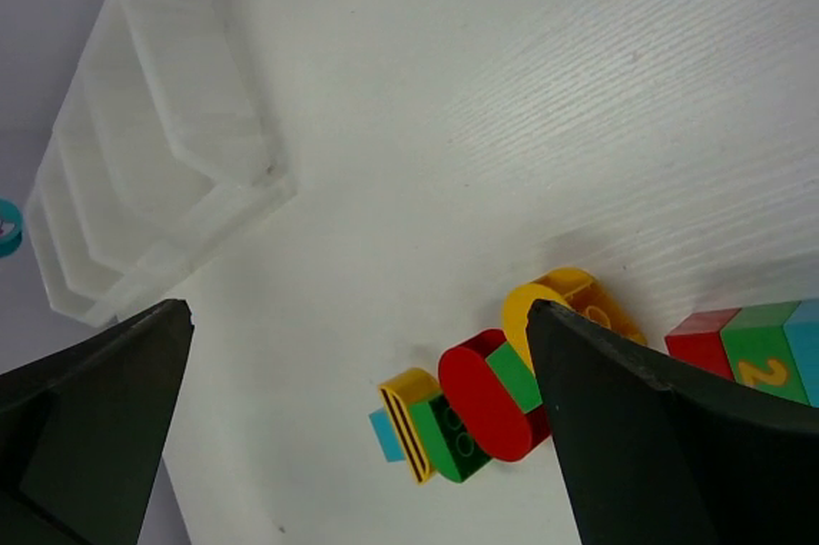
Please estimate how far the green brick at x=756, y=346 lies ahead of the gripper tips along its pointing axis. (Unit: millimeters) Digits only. 13
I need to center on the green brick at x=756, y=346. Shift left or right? right
